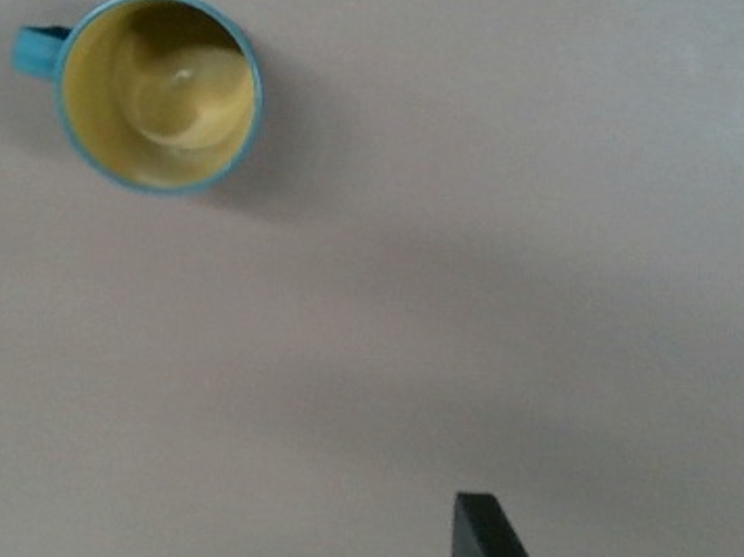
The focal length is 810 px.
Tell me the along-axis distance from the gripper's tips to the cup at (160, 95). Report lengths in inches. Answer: About 10.6 inches, forward only.
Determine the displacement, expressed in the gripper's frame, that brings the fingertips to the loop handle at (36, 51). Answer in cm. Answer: It's 8.6 centimeters left, 10.7 centimeters up and 18.3 centimeters forward in the gripper's frame.
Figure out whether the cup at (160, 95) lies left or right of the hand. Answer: Left, I think.
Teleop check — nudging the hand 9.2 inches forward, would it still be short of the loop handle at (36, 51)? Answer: nope
